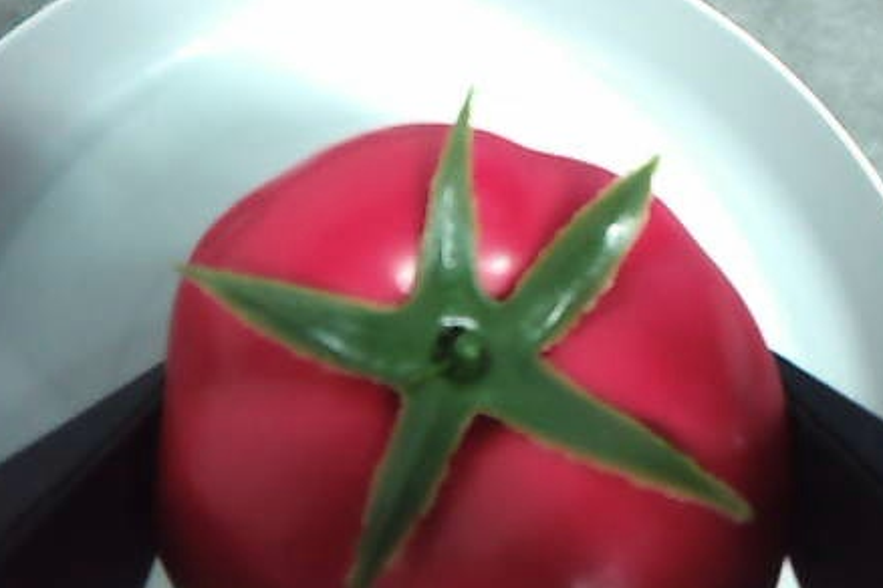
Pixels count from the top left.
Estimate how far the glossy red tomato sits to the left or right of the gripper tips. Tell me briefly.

Estimate: 0.2 inches to the right.

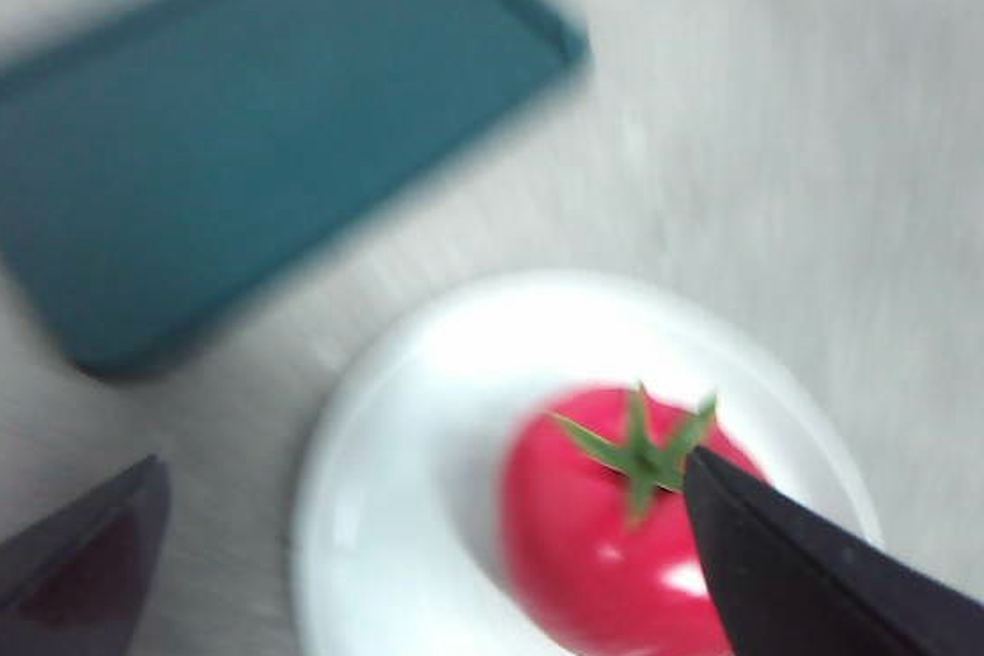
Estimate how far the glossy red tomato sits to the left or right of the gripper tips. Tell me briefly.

Estimate: 1.8 inches to the right.

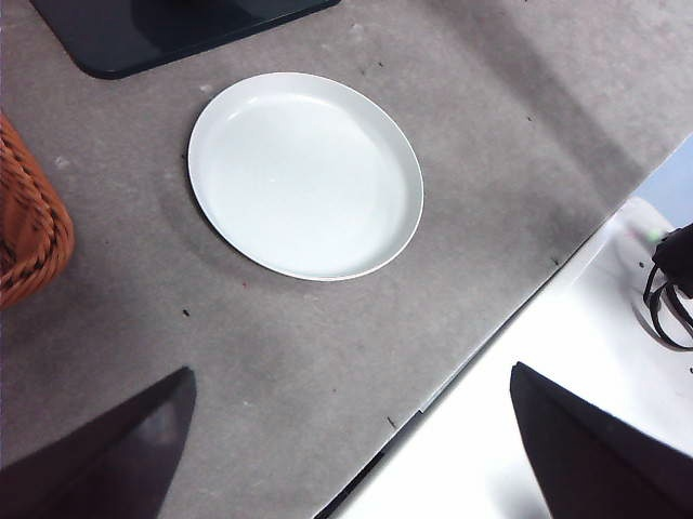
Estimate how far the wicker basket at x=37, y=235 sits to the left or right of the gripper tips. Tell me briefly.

Estimate: 6.6 inches to the left.

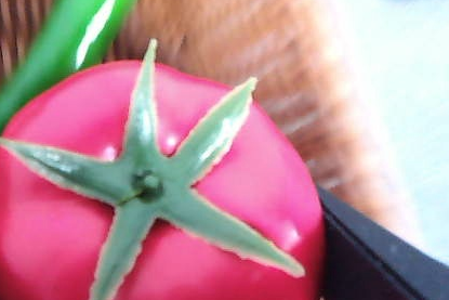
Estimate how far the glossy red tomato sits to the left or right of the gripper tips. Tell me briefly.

Estimate: 0.2 inches to the right.

